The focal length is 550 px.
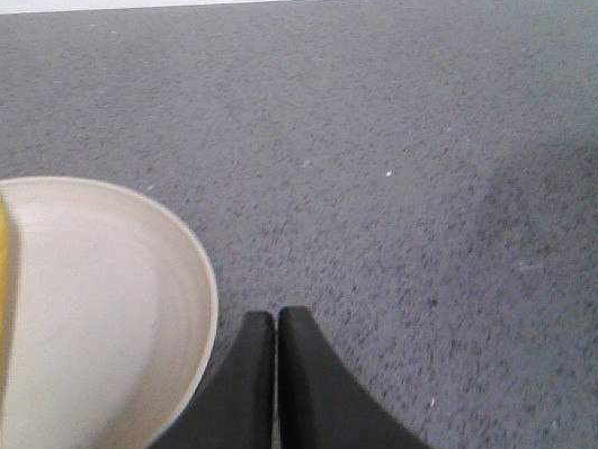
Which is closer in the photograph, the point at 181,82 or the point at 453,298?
the point at 453,298

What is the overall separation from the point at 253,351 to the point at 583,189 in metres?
0.355

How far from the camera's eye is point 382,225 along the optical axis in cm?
34.4

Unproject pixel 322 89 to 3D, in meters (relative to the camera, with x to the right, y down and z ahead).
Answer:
(0.019, -0.111, 0.455)

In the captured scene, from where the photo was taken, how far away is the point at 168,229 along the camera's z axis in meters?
0.295

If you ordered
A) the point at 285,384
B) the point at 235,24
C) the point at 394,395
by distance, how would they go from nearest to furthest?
the point at 285,384, the point at 394,395, the point at 235,24

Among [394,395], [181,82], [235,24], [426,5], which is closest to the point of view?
[394,395]

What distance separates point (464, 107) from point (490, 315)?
20.8 centimetres

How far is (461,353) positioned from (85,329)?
0.184 m

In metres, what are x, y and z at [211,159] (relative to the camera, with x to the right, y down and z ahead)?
(-0.060, -0.045, 0.378)

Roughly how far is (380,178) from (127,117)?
18.9 cm

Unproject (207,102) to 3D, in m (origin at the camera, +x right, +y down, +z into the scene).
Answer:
(-0.071, -0.095, 0.427)

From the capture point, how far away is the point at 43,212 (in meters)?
0.306

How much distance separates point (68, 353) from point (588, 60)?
19.99 inches

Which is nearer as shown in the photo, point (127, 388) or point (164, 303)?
point (127, 388)

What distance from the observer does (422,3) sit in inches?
23.29

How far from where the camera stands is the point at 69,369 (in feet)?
0.821

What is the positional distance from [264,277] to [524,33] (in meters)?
0.411

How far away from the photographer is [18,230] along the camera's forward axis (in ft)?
0.982

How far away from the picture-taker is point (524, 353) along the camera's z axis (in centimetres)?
28.7

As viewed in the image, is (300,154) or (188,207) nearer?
(188,207)

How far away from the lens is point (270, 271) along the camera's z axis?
1.018 feet

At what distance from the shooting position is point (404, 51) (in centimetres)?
51.3
